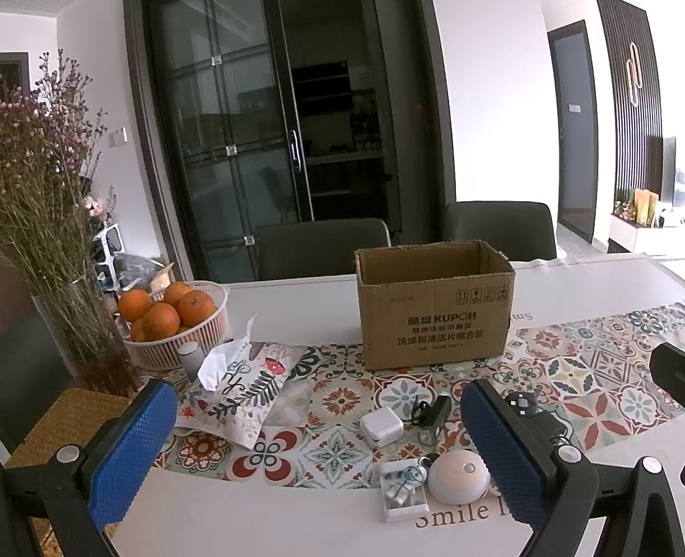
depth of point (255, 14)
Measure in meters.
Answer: 1.34
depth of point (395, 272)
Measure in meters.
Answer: 0.61
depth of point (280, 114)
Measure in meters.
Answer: 1.57
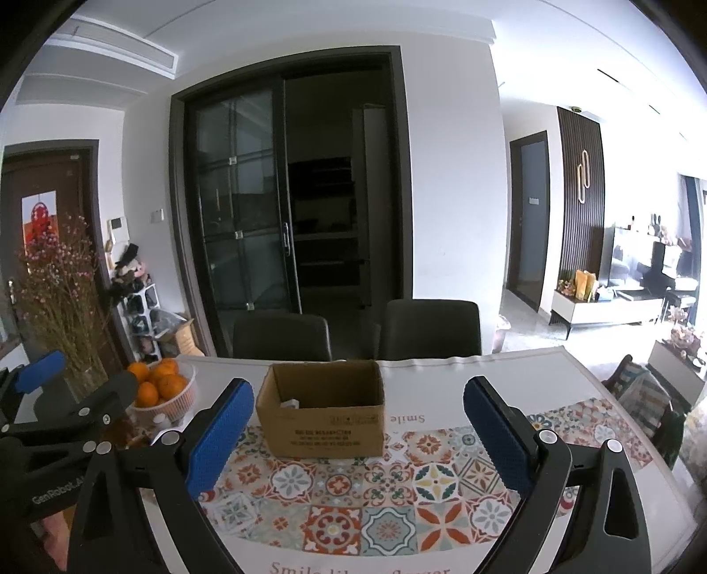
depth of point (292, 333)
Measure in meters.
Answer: 0.91
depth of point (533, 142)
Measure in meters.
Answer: 2.35
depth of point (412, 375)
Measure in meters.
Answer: 0.76
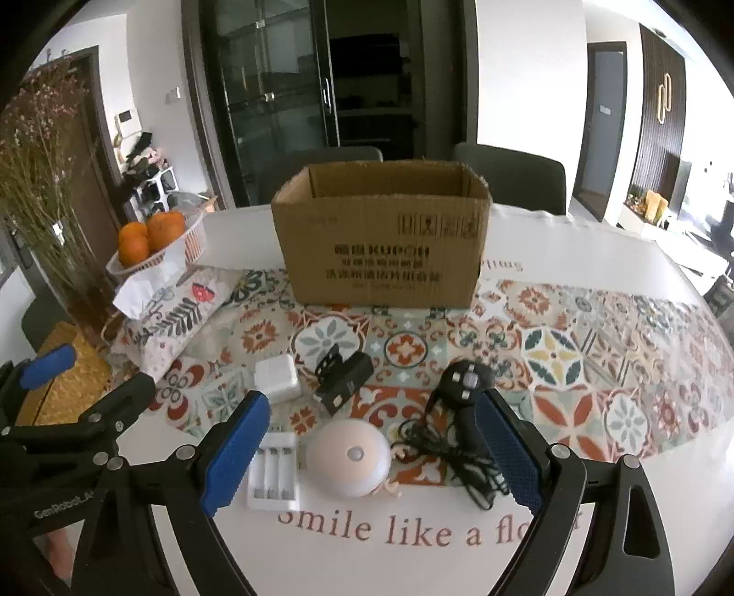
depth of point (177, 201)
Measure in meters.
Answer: 1.43
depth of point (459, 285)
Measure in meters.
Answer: 0.33
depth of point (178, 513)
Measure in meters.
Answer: 0.04
